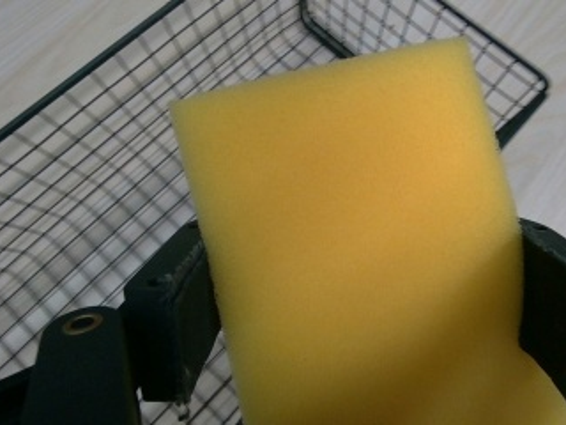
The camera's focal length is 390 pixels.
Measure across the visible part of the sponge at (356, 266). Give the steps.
True size ≈ 6.7 cm
Edges: (217, 299), (518, 228)
Apparent size = √((518 - 217)² + (299 - 228)²) = 309 px
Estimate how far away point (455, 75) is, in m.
0.082
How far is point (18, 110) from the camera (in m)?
0.235
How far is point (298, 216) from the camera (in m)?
0.076
